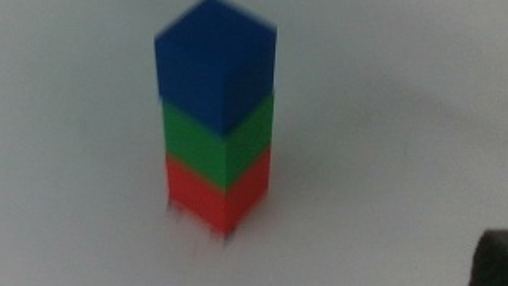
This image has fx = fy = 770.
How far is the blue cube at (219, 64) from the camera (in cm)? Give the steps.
Real span ≈ 7.3 cm
Edges: (164, 30), (268, 94)
Span in the image = √((268 - 164)² + (94 - 30)²) = 122 px
Depth = focal length · real span / span in the image = 770 · 7.3 / 122 = 46.1 cm
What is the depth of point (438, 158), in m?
0.551
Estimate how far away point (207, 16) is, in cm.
43.7
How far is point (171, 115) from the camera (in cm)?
46.5
